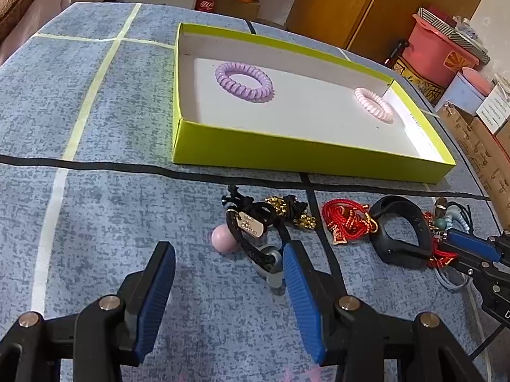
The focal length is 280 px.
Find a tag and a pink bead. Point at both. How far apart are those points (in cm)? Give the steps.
Tag: at (245, 223), depth: about 14.5 cm
Pink bead: at (222, 241), depth: about 13.8 cm
Offset in the image plane: about 1.4 cm
Depth offset = 14.5 - 13.8 = 0.7 cm
Total distance = sqrt(offset in the image plane^2 + depth offset^2) = sqrt(1.4^2 + 0.7^2) = 1.6 cm
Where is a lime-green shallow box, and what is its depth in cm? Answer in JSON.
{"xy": [315, 127], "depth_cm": 23.6}
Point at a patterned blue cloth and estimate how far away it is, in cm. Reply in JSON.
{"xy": [227, 381], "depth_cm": 10.2}
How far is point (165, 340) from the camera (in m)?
0.11
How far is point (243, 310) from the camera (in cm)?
12.6
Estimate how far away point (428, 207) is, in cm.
21.7
